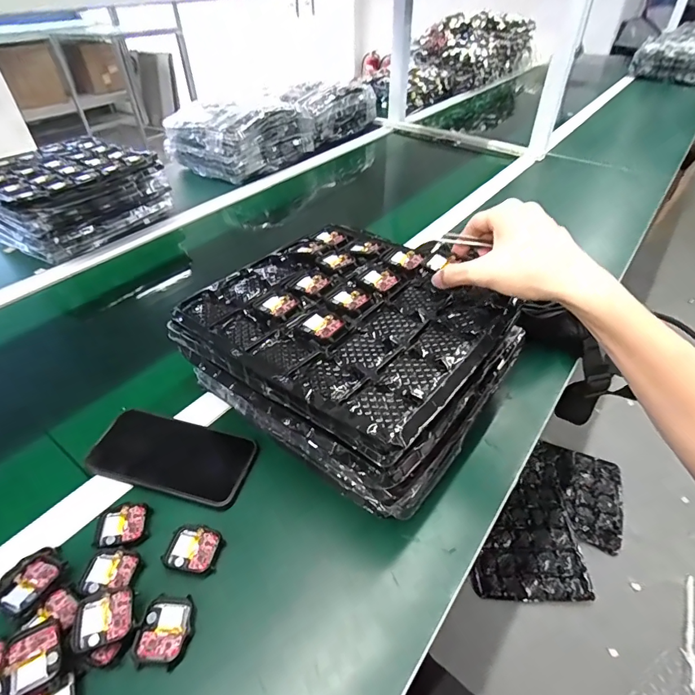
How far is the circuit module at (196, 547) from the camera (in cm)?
36.7
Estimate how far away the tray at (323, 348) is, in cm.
43.4
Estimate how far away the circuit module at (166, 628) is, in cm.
32.3
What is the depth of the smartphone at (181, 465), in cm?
43.0
